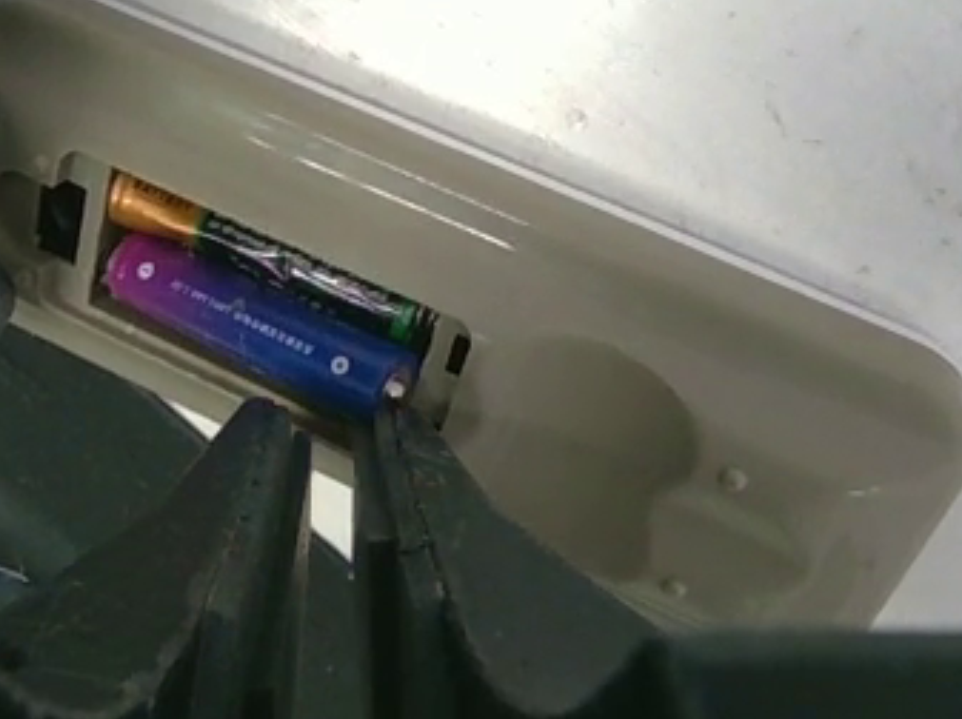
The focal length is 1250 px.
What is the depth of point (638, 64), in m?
0.145
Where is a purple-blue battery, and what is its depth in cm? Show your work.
Location: (338, 369)
Edge pixels: (108, 262), (402, 396)
Size in the image = sqrt((402 - 108)**2 + (396 - 262)**2) = 323 px
True size ~ 4.1 cm
Distance from the camera = focal length * true size / size in the image = 1250 * 4.1 / 323 = 15.9 cm
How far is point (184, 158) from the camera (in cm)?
14.9
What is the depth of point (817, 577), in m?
0.138
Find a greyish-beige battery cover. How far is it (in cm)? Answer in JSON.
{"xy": [700, 420], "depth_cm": 13.7}
